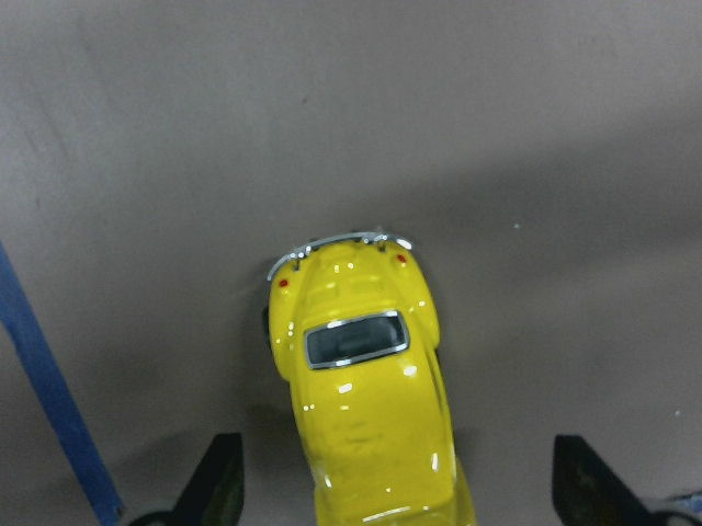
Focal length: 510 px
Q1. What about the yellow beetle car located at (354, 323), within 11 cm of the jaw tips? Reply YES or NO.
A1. YES

